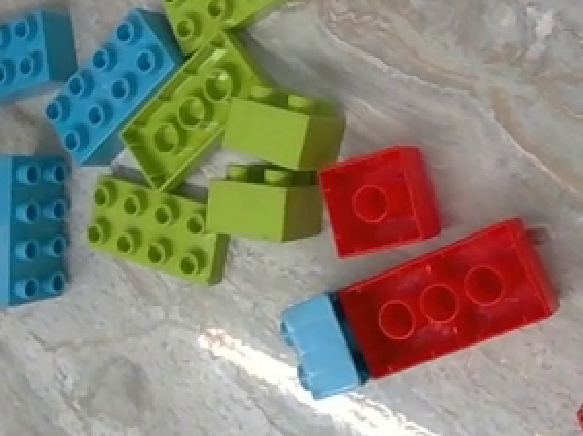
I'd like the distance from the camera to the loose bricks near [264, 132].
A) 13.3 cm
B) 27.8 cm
B) 27.8 cm
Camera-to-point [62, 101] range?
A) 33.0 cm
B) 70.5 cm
A) 33.0 cm
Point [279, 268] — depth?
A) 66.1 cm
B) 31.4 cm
B) 31.4 cm
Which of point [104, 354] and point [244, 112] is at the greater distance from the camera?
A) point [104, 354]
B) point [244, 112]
A) point [104, 354]
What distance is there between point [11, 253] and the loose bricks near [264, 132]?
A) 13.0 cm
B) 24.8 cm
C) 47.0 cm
A) 13.0 cm
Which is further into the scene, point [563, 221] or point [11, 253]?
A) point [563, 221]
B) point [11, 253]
B) point [11, 253]
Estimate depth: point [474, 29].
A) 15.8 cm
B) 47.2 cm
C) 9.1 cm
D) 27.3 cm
D) 27.3 cm
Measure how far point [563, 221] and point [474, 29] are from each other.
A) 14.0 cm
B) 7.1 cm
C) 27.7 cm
B) 7.1 cm
